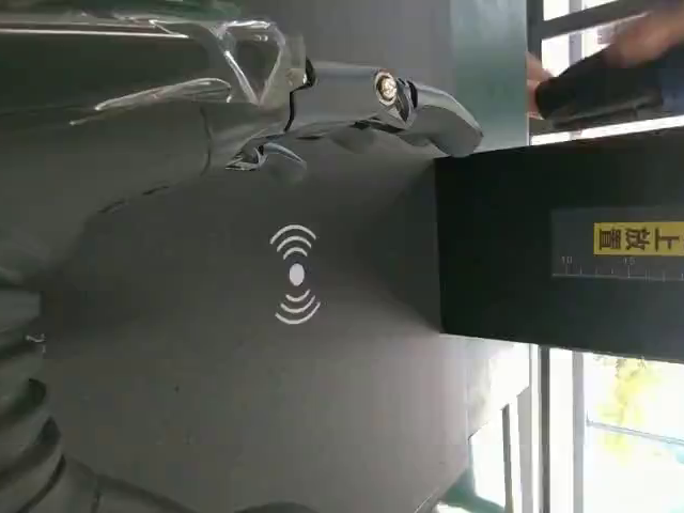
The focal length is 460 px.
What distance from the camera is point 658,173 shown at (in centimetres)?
27.4

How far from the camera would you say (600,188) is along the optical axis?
29.9 cm

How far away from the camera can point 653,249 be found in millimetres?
281

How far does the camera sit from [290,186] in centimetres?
26.1

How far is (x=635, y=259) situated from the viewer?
0.289 m

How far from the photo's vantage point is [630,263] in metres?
0.291

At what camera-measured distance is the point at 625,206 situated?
289mm

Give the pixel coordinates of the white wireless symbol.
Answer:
[296, 274]

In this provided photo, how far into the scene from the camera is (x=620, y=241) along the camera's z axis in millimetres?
294
